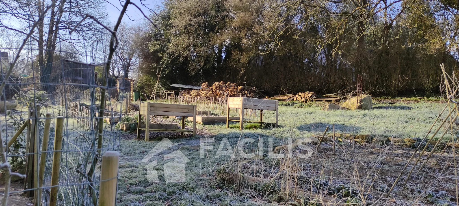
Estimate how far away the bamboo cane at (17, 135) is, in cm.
235.4
